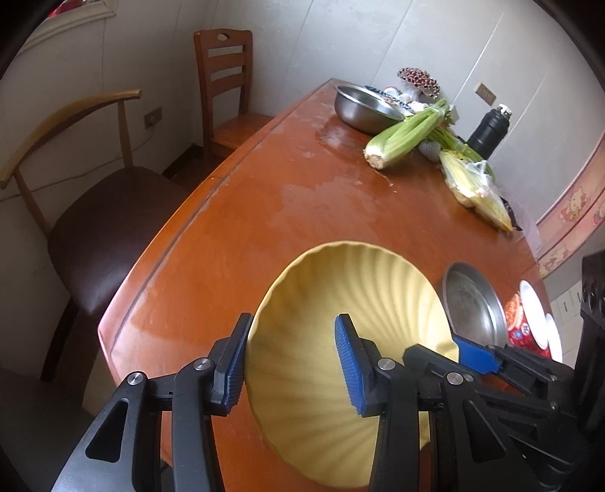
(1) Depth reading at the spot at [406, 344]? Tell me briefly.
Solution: About 0.150 meters from the camera.
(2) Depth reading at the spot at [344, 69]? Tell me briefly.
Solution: About 0.795 meters from the camera.
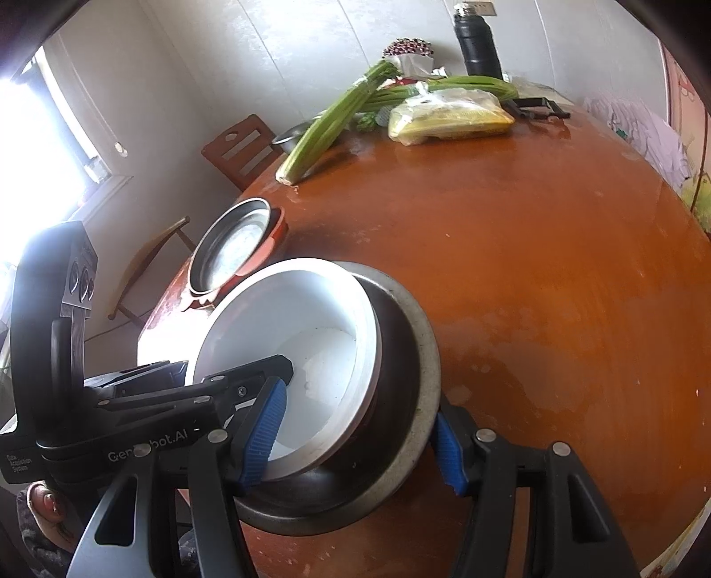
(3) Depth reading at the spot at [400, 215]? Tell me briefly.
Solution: About 0.277 meters from the camera.
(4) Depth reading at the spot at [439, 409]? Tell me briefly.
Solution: About 0.094 meters from the camera.
